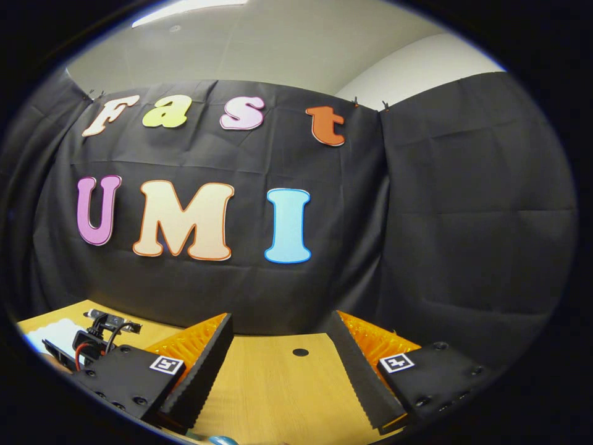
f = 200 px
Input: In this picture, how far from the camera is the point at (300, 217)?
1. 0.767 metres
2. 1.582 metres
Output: 1. 0.767 metres
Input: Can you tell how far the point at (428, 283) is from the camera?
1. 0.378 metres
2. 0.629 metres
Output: 2. 0.629 metres
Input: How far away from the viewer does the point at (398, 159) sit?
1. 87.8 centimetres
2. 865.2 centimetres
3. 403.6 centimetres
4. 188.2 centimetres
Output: 1. 87.8 centimetres
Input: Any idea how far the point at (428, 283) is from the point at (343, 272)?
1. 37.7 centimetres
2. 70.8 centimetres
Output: 1. 37.7 centimetres
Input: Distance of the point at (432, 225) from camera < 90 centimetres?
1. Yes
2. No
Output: 1. Yes
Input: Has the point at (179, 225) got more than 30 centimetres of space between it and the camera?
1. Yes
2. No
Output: 1. Yes
